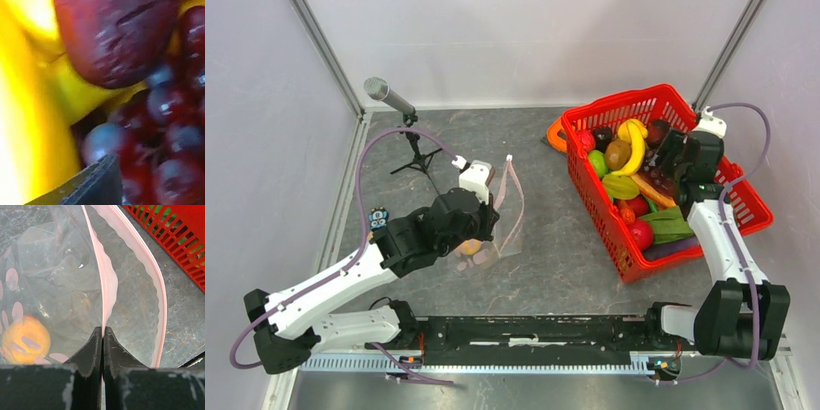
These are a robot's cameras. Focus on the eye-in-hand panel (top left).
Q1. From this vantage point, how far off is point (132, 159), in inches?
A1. 6.9 in

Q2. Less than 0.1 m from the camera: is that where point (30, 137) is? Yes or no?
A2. No

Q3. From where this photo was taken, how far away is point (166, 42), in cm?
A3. 16.8 cm

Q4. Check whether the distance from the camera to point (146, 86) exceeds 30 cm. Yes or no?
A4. No

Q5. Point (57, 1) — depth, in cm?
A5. 17.3 cm

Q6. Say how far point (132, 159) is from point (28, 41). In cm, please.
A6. 6.9 cm

